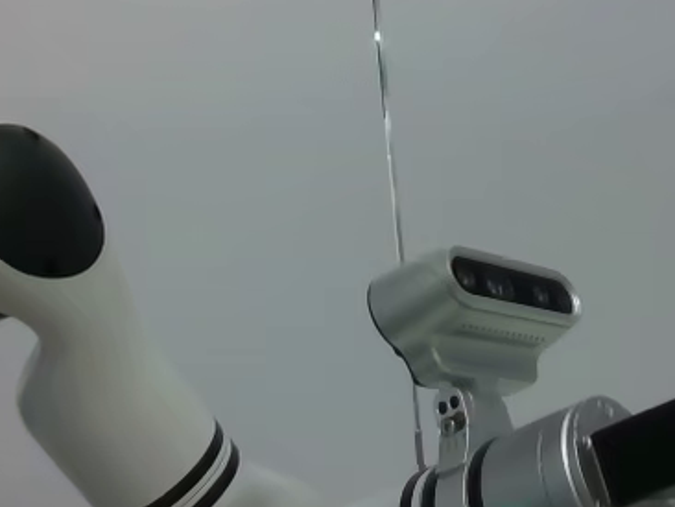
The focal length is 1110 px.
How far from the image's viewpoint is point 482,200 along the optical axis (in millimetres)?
841

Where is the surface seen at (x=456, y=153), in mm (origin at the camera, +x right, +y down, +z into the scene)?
(91, -76, 846)

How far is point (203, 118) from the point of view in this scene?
0.83 meters

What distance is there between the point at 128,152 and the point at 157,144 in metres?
0.02

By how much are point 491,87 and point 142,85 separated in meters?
0.26

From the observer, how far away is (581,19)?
86.9cm

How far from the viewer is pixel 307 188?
32.78 inches

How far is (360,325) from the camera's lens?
32.33 inches

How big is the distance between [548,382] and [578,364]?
0.088ft

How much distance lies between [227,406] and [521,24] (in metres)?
0.37

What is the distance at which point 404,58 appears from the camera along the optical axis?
855 millimetres

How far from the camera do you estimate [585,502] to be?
443 millimetres

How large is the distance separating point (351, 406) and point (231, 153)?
0.21 meters

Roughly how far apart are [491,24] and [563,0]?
62mm

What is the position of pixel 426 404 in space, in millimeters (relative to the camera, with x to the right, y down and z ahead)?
(65, 111, 815)

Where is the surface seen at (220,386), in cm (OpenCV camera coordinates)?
(-8.4, 9.5, 80.7)

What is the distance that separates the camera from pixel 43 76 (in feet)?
2.71

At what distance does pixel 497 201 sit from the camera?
0.84 m
